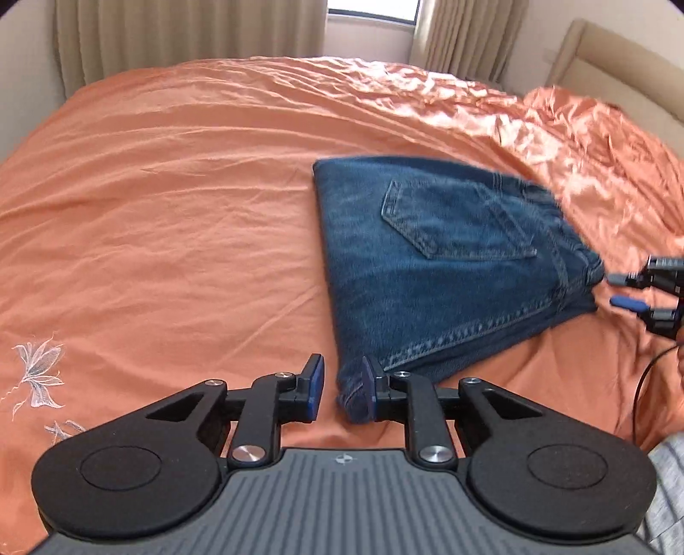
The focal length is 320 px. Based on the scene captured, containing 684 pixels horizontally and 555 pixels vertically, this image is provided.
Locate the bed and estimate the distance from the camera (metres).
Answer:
(180, 179), 0.344 metres

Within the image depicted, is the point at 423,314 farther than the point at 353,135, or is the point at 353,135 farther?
the point at 353,135

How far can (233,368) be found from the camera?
0.709ft

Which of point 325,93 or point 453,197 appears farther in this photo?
point 325,93

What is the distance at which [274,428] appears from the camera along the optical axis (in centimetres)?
7.0

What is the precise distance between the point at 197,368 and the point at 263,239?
14.5 cm

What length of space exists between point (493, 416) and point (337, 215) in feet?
0.864

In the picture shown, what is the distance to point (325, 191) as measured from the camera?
340 millimetres

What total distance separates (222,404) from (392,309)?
17.2 cm

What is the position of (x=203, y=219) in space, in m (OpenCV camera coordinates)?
(-0.150, -0.068, 0.309)

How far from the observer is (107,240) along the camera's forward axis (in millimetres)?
265

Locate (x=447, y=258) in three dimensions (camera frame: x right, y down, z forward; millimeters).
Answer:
(91, -22, 270)

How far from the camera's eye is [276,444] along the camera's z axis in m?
0.065

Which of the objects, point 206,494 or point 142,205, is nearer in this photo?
point 206,494

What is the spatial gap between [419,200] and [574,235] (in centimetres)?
22.3

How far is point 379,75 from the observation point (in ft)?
2.459

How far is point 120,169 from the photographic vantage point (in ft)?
1.145

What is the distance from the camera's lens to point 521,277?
0.271 meters
